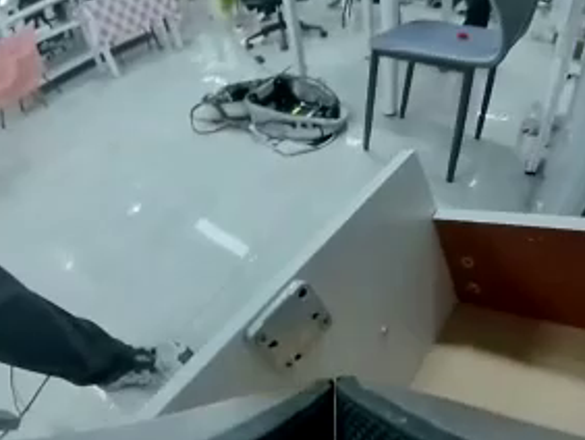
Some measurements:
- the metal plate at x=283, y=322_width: 0.042 m
